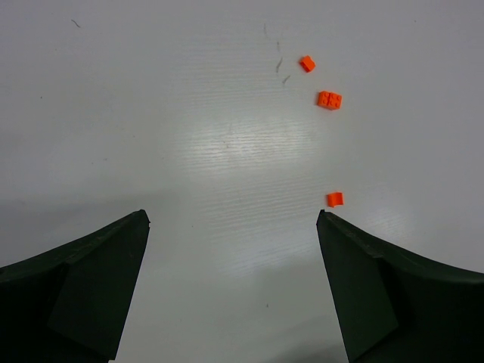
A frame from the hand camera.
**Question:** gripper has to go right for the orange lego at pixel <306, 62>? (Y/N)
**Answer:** Y.

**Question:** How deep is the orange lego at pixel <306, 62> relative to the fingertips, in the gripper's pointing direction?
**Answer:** About 0.234 m.

